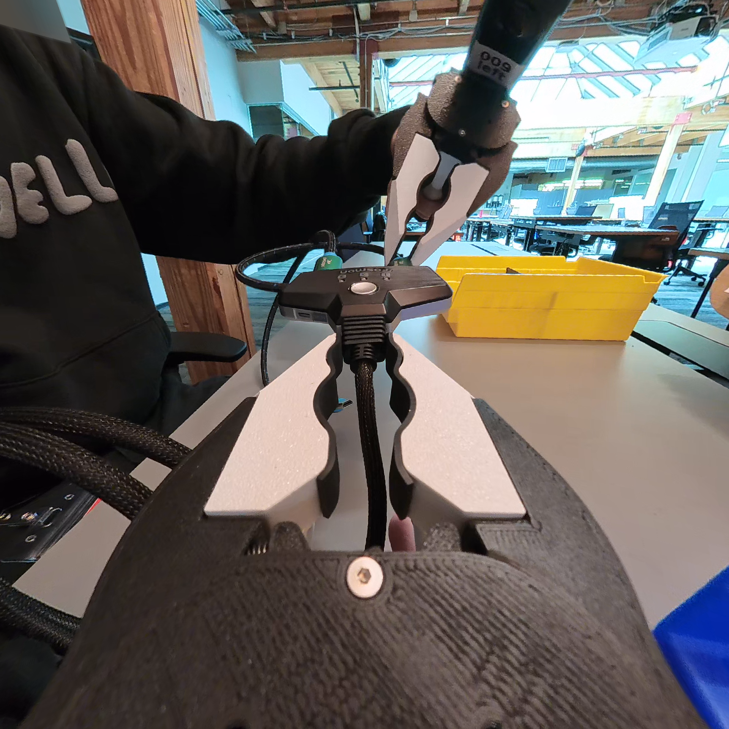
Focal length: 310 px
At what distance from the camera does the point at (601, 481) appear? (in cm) Around 23.0 cm.
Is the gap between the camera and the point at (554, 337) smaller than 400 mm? no
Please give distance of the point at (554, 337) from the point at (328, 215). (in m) Approximately 0.386 m.
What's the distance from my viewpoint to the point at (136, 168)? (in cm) Looks like 34.9 cm.
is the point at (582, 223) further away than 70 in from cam yes
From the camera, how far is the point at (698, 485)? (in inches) It's roughly 8.9 in from the lens.
